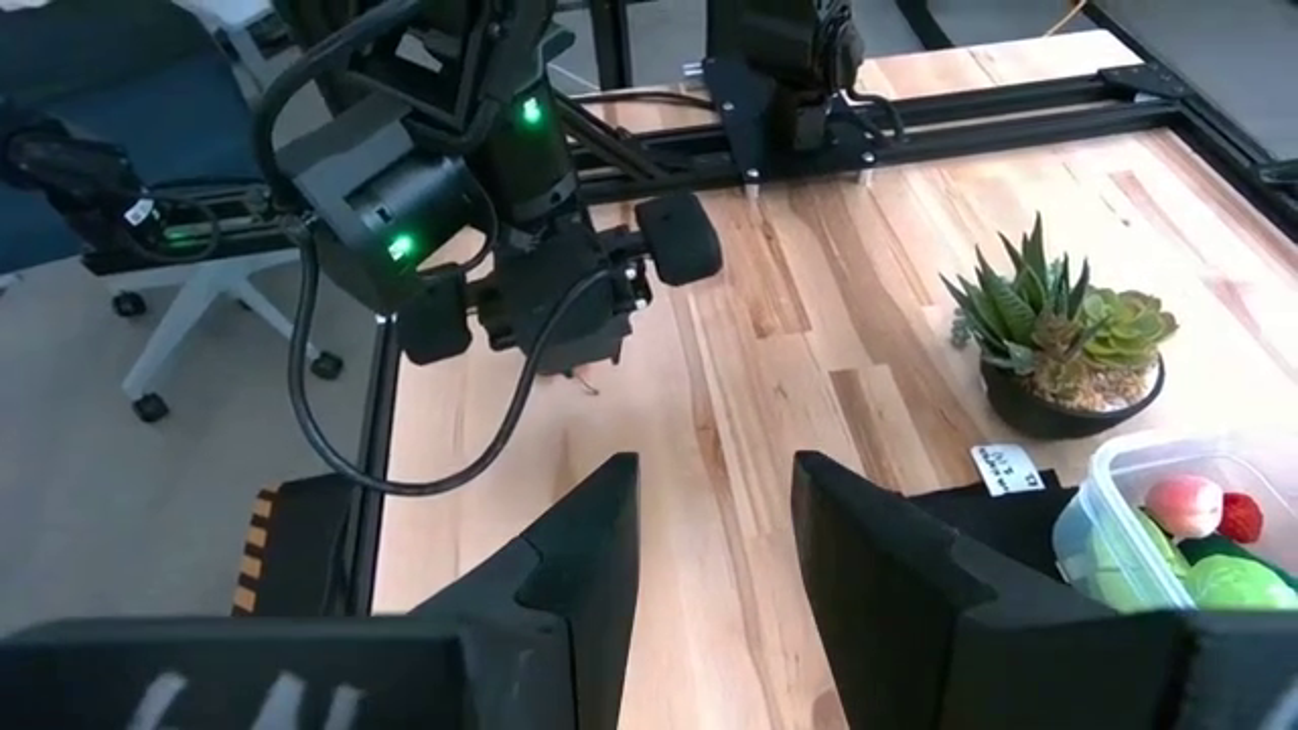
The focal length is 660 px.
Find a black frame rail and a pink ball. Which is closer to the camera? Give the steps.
Black frame rail: at (1124, 100), depth ≈ 65.3 cm
Pink ball: at (1183, 499), depth ≈ 34.4 cm
Compare the depths: 34.4 < 65.3
Closer: pink ball
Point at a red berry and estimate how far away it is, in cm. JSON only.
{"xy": [1242, 514], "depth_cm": 34.8}
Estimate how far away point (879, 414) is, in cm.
45.5
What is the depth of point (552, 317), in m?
0.314
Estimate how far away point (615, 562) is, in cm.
7.9
